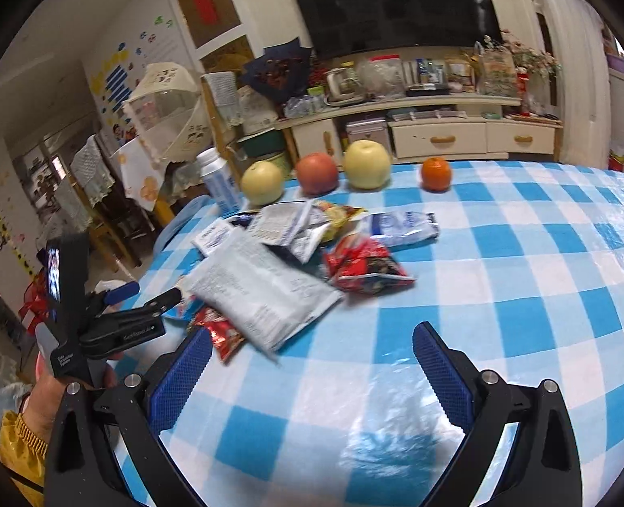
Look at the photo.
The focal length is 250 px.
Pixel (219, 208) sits forty-eight centimetres from the camera.
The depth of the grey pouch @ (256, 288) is twenty-three centimetres.
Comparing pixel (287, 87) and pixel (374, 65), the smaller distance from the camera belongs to pixel (374, 65).
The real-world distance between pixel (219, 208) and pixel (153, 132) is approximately one hundred eight centimetres.
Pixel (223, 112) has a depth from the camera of one hundred twenty-one centimetres.
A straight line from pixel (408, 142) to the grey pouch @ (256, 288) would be one hundred twenty-seven centimetres long.
